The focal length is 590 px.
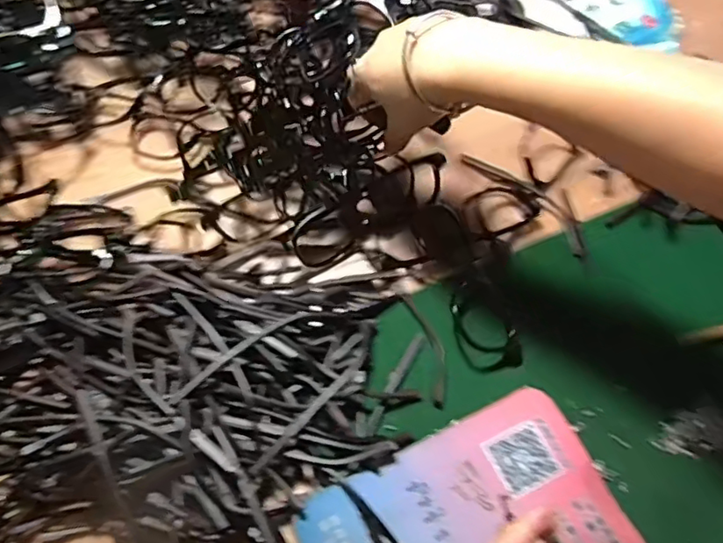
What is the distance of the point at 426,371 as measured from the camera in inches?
16.83

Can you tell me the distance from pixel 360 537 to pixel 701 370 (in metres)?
0.270

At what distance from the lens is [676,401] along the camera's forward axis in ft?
1.388

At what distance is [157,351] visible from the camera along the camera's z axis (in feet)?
1.324

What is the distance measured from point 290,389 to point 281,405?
0.044 feet

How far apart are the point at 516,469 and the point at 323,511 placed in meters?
0.130

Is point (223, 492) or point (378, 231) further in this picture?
point (378, 231)

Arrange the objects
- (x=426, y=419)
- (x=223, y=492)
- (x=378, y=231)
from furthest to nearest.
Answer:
(x=378, y=231) → (x=426, y=419) → (x=223, y=492)

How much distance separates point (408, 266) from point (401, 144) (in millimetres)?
94

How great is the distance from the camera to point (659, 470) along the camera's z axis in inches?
15.75

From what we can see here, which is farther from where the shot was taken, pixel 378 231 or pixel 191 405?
pixel 378 231

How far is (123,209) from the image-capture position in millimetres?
491

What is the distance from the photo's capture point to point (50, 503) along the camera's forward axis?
1.218 ft

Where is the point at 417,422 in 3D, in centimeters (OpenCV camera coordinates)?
(3.9, 10.5, 41.2)

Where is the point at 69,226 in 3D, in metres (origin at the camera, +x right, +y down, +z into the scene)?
(-0.224, -0.034, 0.453)

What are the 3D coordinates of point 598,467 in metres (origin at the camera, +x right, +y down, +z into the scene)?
(0.158, 0.130, 0.397)

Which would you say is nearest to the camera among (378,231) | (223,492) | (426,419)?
(223,492)

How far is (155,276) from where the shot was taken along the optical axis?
1.383ft

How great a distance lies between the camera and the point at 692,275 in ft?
1.605

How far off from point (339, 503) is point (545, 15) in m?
0.485

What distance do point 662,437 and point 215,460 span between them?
0.985ft

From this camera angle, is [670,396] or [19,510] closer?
[19,510]

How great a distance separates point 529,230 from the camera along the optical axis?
482 mm
